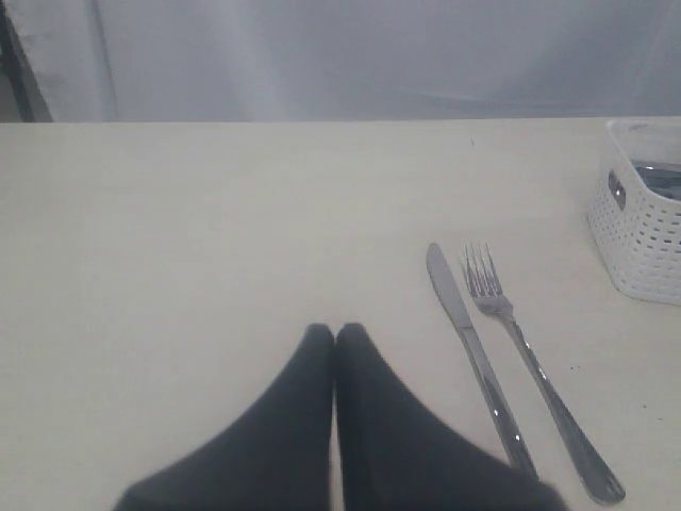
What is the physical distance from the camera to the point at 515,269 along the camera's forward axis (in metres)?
0.43

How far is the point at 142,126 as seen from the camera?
2.114 feet

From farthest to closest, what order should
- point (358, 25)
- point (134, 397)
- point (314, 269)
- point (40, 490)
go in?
point (358, 25) > point (314, 269) > point (134, 397) > point (40, 490)

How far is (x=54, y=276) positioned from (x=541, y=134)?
0.55 m

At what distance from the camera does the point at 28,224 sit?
47.6 centimetres

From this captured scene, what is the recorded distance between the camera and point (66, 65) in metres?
0.76

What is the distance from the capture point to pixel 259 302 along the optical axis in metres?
0.39

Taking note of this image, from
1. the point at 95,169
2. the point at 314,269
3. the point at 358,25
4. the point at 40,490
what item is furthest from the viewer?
the point at 358,25

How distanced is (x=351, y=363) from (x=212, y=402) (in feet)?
0.82

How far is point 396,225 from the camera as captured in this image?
47.9 cm

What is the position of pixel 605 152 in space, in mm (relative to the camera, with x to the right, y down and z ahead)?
(229, -68, 452)

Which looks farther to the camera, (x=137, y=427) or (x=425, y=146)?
(x=425, y=146)

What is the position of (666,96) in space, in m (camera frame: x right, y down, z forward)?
(0.523, -0.216, 0.844)

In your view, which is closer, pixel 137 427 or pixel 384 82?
pixel 137 427

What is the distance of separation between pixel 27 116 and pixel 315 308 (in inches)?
25.15

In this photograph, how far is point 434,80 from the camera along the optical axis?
0.83 metres

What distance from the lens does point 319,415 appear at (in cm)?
7.9

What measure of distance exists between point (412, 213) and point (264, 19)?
430mm

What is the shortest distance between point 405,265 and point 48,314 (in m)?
0.27

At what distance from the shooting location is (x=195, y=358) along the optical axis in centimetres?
34.9

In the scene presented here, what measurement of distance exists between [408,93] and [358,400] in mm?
806

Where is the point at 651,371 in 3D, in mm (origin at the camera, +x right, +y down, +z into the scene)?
(203, 90, 344)

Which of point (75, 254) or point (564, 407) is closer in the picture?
point (564, 407)
